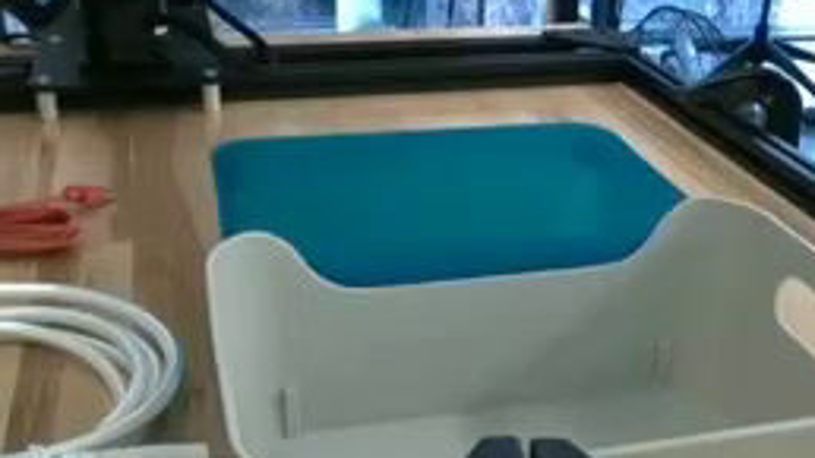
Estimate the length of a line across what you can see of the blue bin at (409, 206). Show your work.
Physical size ≈ 19.2 cm
Edge pixels: (222, 217), (679, 194)
Apparent size = sqrt((679 - 222)^2 + (217 - 194)^2) = 458 px
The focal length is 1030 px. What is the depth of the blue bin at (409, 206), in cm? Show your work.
Distance = focal length * physical size / apparent size = 1030 * 19.2 / 458 = 43.2 cm
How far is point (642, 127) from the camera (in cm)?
68.9
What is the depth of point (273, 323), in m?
0.34
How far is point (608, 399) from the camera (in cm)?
39.3
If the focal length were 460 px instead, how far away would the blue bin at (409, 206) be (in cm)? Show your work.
Distance = focal length * physical size / apparent size = 460 * 19.2 / 458 = 19.3 cm
